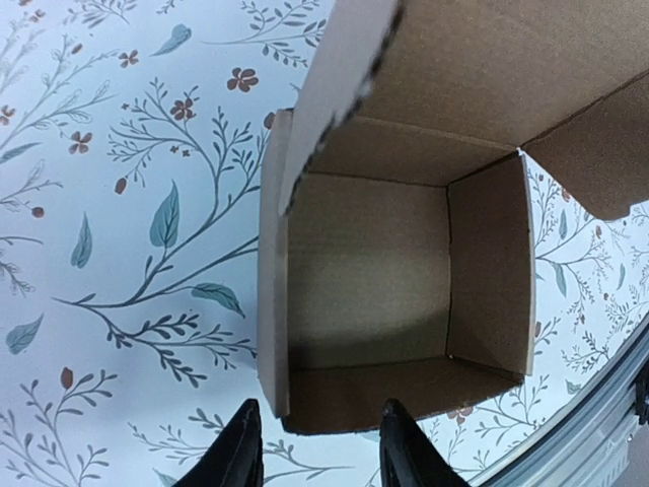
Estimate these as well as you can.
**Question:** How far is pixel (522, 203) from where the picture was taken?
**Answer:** roughly 13.5 cm

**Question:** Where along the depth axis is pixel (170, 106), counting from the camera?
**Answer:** roughly 15.9 cm

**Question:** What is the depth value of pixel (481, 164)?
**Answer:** roughly 15.5 cm

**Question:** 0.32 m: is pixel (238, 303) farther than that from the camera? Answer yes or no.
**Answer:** no

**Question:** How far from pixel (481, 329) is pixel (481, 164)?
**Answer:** roughly 8.1 cm

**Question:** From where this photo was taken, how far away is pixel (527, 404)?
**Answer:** roughly 19.4 cm

